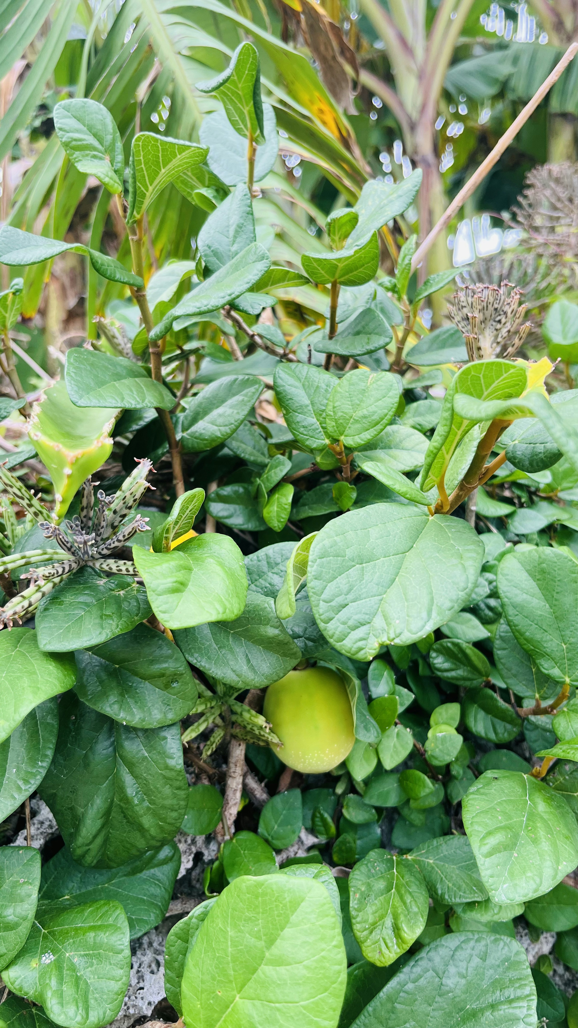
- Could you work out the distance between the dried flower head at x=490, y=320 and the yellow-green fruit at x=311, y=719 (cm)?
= 27.2
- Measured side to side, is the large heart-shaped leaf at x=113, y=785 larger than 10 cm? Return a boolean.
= false
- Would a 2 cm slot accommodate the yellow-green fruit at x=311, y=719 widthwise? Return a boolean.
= false
